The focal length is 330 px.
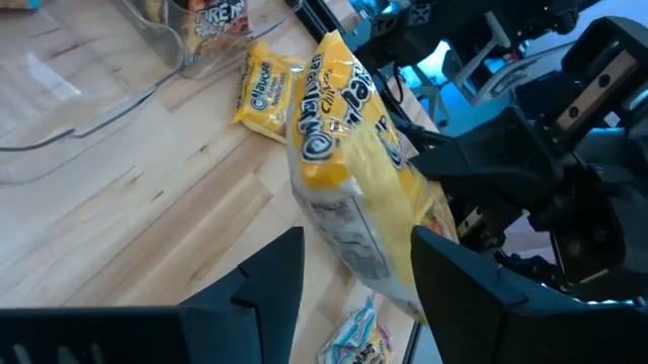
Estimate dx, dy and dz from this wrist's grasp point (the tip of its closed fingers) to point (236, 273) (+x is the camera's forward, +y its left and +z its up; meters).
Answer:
(-0.037, 0.030, 0.000)

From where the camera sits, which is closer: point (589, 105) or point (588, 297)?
point (589, 105)

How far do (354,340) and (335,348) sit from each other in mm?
25

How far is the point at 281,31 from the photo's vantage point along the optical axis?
54.5 centimetres

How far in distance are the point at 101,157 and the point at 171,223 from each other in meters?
0.091

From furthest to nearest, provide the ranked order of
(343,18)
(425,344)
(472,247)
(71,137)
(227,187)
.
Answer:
(343,18), (425,344), (227,187), (71,137), (472,247)

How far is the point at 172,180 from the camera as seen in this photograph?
0.354m

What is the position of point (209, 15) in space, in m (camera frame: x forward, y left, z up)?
(0.367, 0.133, 0.192)

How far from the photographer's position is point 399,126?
64.4 cm

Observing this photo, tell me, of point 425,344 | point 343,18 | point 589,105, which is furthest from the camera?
point 343,18

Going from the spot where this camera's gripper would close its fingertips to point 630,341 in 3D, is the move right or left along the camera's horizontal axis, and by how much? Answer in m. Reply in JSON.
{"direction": "right", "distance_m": 0.025}

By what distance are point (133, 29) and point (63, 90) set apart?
11.4cm

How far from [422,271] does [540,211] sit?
168 mm

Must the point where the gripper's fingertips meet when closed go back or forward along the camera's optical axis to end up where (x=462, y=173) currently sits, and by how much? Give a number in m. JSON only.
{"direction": "forward", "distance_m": 0.089}

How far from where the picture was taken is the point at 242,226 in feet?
1.286

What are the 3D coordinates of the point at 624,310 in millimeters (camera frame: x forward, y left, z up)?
(38, -35, -15)

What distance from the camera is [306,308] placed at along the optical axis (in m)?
0.416

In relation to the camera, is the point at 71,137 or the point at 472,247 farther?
the point at 71,137

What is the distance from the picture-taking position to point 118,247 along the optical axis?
0.302 meters

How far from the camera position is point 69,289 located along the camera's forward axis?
10.60 inches

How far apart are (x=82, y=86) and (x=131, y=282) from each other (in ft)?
0.654

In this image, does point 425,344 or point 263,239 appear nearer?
point 263,239

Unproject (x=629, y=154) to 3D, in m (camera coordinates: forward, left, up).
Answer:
(0.205, -0.191, 0.020)

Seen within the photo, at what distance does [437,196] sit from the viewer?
197mm

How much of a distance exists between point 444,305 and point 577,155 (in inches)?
7.06

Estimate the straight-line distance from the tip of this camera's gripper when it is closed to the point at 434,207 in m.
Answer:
0.094

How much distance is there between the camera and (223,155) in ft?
1.323
